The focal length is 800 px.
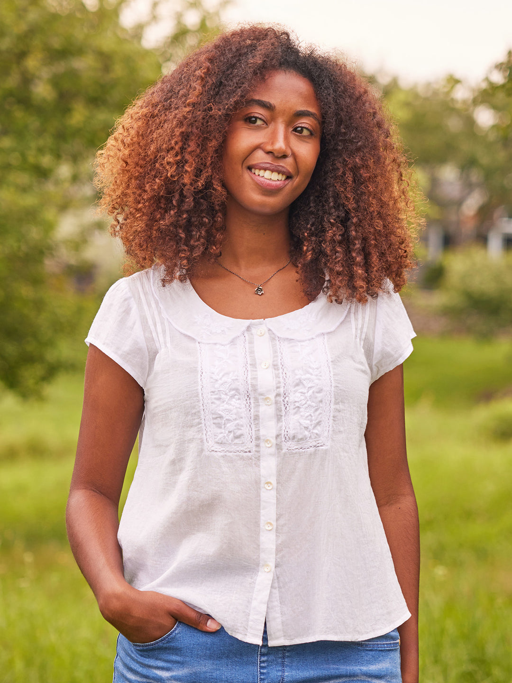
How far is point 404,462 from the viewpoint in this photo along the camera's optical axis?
1.87 meters

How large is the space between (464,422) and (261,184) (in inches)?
594

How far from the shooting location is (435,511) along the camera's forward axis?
28.0 ft

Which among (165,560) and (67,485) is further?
(67,485)

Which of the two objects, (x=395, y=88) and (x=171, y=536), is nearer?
(x=171, y=536)

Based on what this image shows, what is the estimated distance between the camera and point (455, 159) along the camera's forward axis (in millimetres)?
30844

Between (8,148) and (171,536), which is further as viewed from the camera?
(8,148)

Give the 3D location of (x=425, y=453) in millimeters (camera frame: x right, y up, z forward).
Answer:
(2350, -1543, 11047)

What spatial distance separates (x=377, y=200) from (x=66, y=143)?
5.68 meters

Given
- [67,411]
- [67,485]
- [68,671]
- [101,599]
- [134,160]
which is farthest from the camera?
[67,411]

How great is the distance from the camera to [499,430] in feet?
46.7

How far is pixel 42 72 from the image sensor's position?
7.18 m

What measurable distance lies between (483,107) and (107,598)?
4.52m

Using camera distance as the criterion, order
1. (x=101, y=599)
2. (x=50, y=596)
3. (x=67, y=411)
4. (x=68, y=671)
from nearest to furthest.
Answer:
(x=101, y=599), (x=68, y=671), (x=50, y=596), (x=67, y=411)

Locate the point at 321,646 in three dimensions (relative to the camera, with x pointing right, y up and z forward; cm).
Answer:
(13, -62, 164)

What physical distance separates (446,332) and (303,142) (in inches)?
906

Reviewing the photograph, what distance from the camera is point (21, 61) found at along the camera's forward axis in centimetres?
705

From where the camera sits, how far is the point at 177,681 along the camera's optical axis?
1.60 m

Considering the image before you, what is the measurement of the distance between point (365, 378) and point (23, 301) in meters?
6.23

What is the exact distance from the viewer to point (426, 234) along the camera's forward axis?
43.1 m

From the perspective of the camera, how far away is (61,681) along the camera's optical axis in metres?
3.72

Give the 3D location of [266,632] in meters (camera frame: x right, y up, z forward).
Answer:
(0.02, -0.58, 1.60)

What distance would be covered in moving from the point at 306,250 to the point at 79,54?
6092mm
